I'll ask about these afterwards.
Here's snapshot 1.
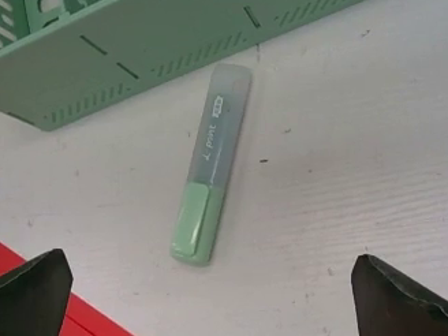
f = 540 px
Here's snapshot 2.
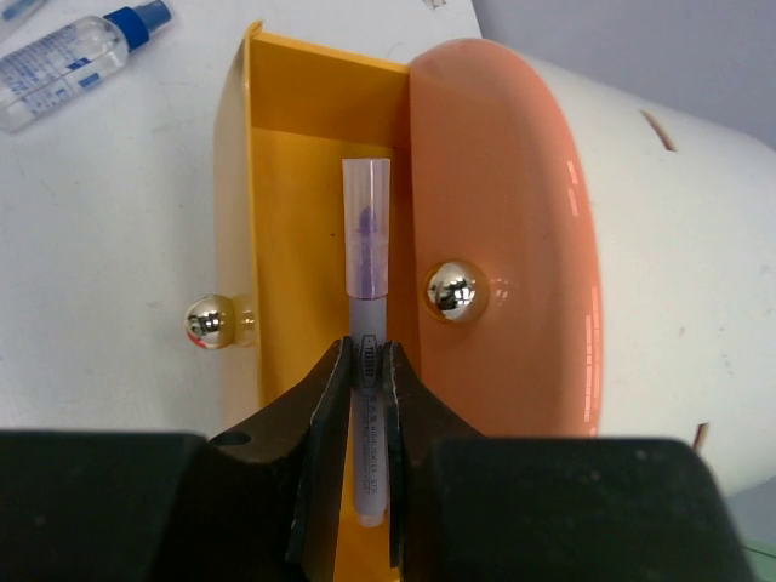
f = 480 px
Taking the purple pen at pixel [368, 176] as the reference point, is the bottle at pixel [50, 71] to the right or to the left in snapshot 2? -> Left.
